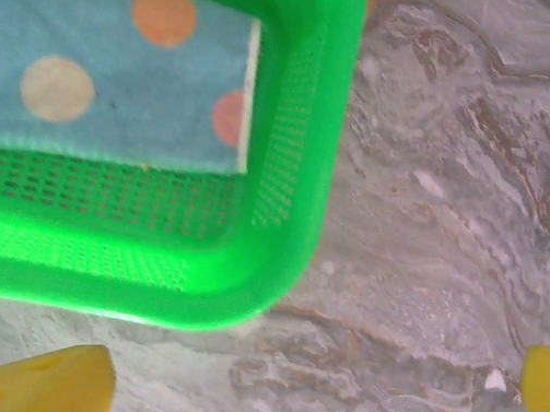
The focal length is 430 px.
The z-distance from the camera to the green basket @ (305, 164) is 9.6 inches.
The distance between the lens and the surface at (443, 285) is 13.8 inches.
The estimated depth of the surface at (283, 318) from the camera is 12.9 inches.
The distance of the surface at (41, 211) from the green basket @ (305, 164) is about 7.4 inches.
